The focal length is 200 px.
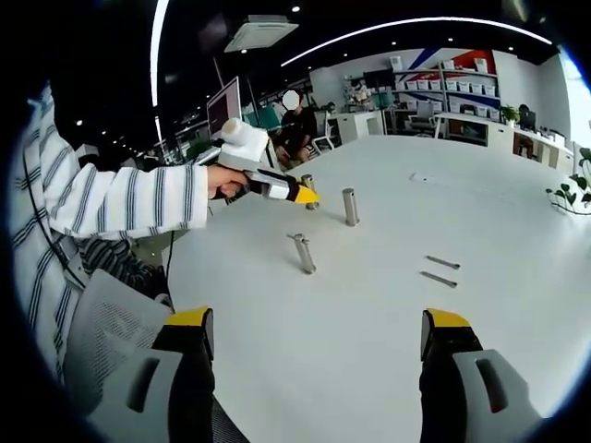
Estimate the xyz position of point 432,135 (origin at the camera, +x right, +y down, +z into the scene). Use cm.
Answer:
(296.1, -214.8, 359.1)

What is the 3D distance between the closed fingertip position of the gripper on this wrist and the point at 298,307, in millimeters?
111

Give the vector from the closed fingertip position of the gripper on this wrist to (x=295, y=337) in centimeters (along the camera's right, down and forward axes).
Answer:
(-1.9, 6.4, 6.8)

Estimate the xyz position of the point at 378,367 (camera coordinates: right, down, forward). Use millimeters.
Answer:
(67, 136, 142)

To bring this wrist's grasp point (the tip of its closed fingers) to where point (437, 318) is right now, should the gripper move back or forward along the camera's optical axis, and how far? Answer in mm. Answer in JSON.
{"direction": "back", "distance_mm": 46}

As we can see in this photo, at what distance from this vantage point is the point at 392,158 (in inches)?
23.97

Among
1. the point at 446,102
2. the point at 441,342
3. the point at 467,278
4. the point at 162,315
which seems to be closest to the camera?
the point at 441,342

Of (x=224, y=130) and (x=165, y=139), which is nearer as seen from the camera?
(x=224, y=130)

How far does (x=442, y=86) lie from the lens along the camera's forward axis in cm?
301.3

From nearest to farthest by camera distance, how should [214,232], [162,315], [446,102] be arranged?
1. [162,315]
2. [214,232]
3. [446,102]

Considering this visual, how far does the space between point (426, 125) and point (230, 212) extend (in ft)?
16.25

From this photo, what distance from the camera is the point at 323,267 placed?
0.28m

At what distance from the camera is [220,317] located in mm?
234

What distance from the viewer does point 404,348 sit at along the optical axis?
150 mm

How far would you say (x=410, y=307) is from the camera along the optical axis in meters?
0.19

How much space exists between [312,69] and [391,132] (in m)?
3.11

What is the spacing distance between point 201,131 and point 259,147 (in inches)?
205.64

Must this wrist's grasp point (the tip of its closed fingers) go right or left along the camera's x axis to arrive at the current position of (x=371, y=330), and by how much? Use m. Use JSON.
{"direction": "right", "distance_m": 0.064}

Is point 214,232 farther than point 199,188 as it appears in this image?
Yes

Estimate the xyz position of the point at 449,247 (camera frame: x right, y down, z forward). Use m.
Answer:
(0.211, 0.033, 0.236)

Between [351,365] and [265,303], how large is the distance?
13.9 centimetres

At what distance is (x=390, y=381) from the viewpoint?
12.5 centimetres

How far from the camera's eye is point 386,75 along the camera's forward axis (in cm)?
279.0

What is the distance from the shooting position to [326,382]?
0.465ft

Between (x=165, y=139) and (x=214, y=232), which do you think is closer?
(x=214, y=232)

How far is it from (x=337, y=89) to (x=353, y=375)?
6.24m

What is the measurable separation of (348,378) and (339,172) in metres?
0.55
